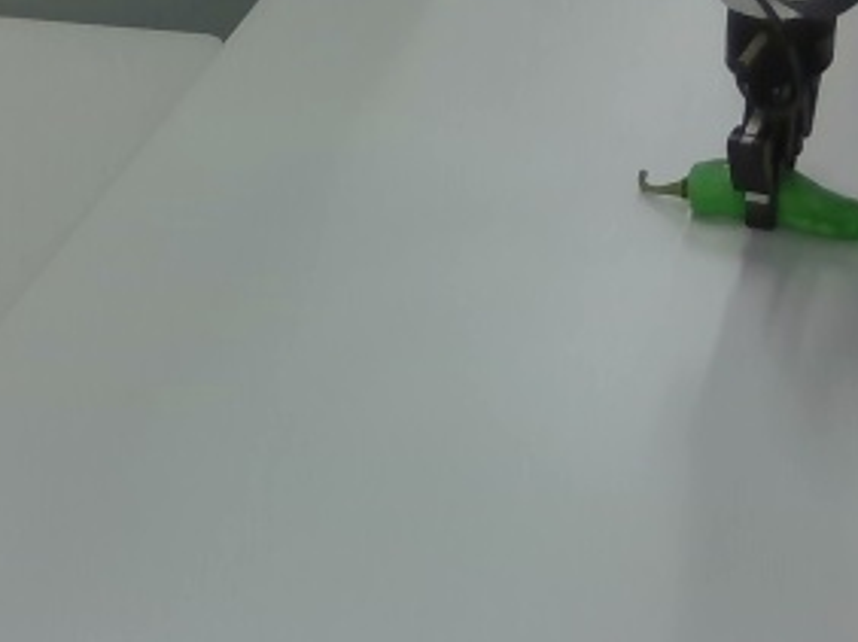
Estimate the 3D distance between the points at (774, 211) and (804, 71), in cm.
12.4
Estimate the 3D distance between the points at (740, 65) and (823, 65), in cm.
5.6
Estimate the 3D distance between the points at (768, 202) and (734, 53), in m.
0.123
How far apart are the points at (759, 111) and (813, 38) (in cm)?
6.4
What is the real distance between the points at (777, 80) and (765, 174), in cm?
6.9
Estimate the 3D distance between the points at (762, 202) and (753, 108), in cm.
8.5
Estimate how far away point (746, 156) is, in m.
1.342
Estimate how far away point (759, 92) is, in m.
1.334
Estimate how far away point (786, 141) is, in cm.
136.2
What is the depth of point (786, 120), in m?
1.355
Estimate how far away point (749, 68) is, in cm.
132.8
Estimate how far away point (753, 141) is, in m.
1.331
